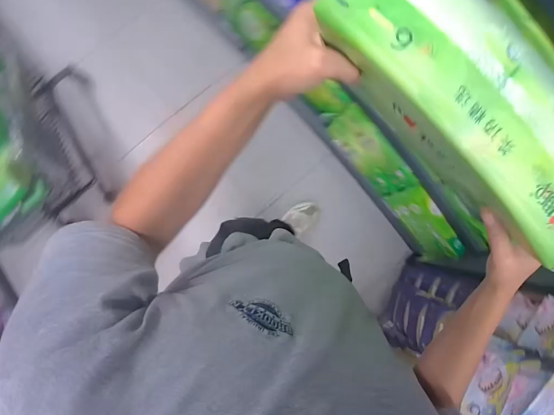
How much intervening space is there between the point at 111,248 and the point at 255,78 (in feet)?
0.624

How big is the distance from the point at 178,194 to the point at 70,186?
814 millimetres

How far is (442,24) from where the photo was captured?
6.99 inches

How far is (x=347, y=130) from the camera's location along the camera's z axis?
1.174 meters

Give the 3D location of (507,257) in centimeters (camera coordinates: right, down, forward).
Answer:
(22.0, 5.1, 26.6)

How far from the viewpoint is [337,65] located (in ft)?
0.790

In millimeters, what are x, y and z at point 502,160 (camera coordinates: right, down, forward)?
(150, -28, 185)

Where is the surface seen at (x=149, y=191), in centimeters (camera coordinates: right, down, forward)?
(-12.1, -1.4, 30.5)

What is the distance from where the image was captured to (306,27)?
0.244 meters

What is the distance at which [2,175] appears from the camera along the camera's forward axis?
655 mm

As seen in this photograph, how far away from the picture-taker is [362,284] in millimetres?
1623

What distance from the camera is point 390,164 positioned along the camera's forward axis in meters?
1.106

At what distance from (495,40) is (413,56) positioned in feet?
0.206

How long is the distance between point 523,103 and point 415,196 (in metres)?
0.941

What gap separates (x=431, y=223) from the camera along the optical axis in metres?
1.106

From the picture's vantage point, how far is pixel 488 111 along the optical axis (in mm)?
180
